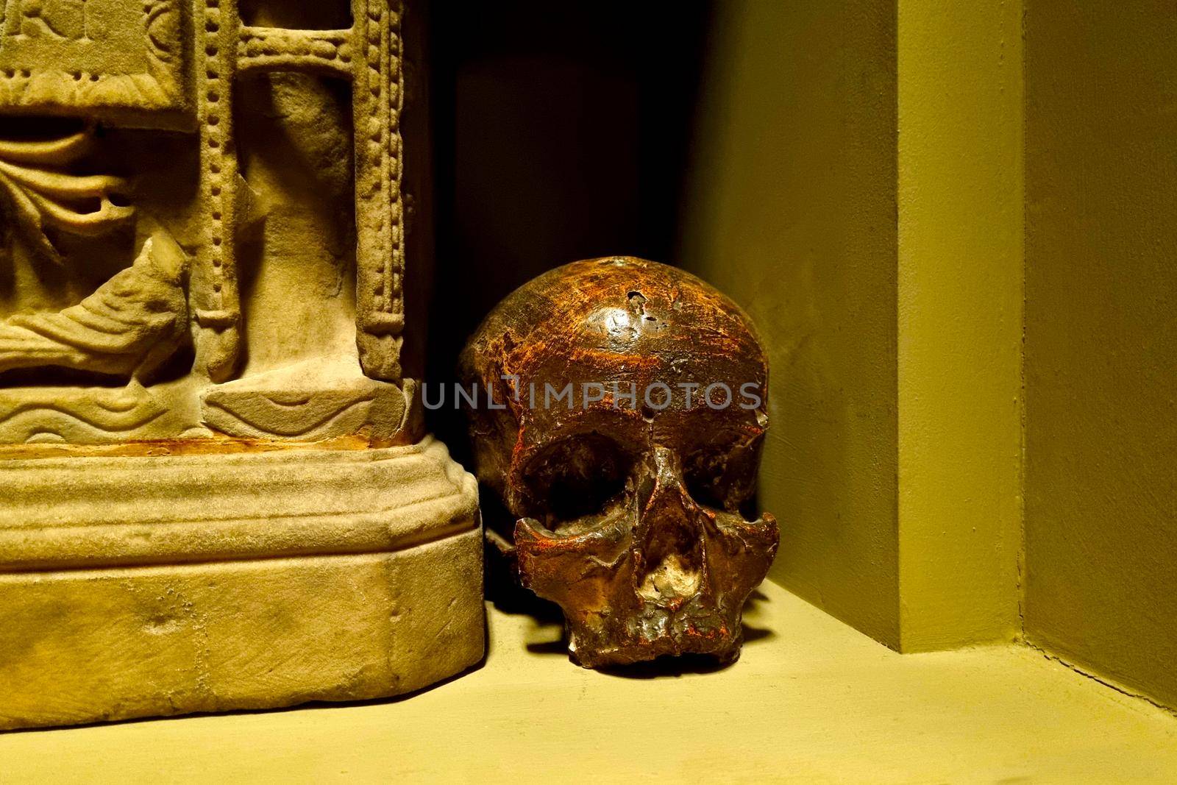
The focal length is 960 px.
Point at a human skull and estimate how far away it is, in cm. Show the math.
Position in the image: (627, 455)
Edges: (582, 264), (674, 652)
Apparent size = sqrt((674 - 582)^2 + (652 - 264)^2) = 399 px
Physical size ≈ 17.4 cm
Depth = focal length * physical size / apparent size = 960 * 17.4 / 399 = 41.9 cm
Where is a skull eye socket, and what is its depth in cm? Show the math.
Position in the image: (576, 478)
Edges: (527, 502), (625, 453)
Apparent size = sqrt((625 - 527)^2 + (502 - 453)^2) = 110 px
Physical size ≈ 4.9 cm
Depth = focal length * physical size / apparent size = 960 * 4.9 / 110 = 42.8 cm
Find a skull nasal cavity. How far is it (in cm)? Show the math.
Position in the image: (670, 552)
Edges: (669, 602), (670, 492)
Apparent size = sqrt((670 - 669)^2 + (602 - 492)^2) = 110 px
Physical size ≈ 4.7 cm
Depth = focal length * physical size / apparent size = 960 * 4.7 / 110 = 41.0 cm
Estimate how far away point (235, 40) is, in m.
0.407
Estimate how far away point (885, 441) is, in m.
0.435
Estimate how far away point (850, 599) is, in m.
0.465
